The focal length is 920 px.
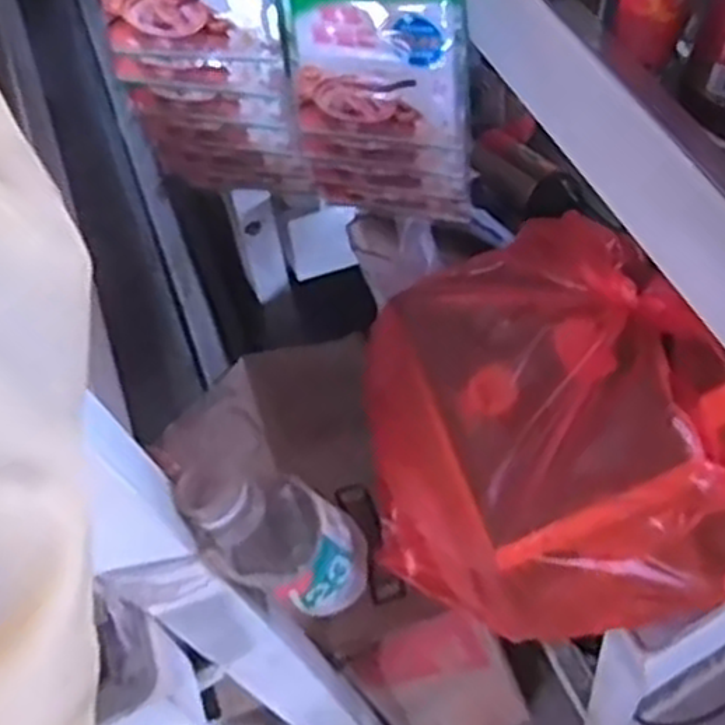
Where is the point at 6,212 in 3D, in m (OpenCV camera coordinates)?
(-0.078, -0.035, 0.221)

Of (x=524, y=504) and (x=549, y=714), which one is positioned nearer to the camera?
(x=524, y=504)

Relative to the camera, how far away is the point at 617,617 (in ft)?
2.252

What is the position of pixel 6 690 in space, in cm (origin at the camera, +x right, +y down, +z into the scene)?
(-7.2, 6.6, 22.9)

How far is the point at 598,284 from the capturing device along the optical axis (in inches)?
23.99

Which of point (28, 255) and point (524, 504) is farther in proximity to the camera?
point (524, 504)

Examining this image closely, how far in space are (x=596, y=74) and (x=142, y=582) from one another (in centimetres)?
34.7

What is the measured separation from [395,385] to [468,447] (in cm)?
8.8

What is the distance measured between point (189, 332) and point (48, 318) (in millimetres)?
891

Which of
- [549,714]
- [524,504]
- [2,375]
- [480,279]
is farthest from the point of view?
[549,714]

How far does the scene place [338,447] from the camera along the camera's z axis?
938 mm

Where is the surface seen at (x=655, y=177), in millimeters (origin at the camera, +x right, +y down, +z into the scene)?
(157, -99, 469)

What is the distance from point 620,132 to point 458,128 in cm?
22.3

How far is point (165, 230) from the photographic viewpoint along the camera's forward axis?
1.177m

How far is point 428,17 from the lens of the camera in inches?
24.88

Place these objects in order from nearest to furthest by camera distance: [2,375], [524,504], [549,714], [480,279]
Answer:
[2,375], [524,504], [480,279], [549,714]

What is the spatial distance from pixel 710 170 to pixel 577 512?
22.9 cm

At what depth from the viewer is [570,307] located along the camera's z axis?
0.624m

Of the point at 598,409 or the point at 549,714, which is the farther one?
the point at 549,714

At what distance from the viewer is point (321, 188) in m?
0.791

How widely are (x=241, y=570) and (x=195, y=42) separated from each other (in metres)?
0.376

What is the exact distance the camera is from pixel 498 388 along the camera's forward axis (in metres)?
0.621

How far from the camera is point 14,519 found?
0.763 feet
